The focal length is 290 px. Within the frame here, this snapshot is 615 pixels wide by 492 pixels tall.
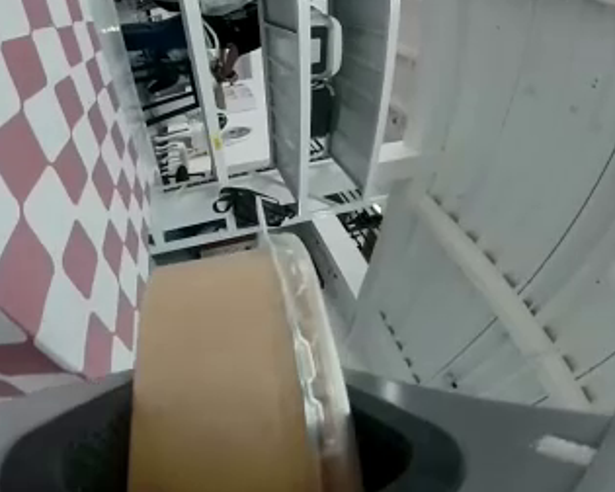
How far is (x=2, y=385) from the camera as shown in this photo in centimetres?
22.9

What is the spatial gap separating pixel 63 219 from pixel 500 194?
2.826 m

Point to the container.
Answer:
(219, 412)

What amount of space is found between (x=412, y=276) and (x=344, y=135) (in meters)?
2.313

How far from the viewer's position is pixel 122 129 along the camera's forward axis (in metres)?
0.587

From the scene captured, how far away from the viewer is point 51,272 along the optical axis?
0.759ft

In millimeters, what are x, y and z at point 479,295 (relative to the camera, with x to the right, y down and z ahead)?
(1675, 485, 2810)

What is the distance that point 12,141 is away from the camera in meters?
0.180

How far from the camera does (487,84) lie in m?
2.058

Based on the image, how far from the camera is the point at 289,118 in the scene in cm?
161.2

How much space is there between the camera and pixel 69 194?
293 mm

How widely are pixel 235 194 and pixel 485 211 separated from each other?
86.44 inches

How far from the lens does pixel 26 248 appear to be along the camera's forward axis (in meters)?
0.193

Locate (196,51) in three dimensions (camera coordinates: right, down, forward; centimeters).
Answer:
(-41.4, -79.2, 98.5)

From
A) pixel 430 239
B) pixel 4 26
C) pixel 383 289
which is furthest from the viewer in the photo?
pixel 383 289

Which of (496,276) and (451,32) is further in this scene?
(496,276)

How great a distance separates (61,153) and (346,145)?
1.973 meters

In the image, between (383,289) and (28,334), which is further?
(383,289)
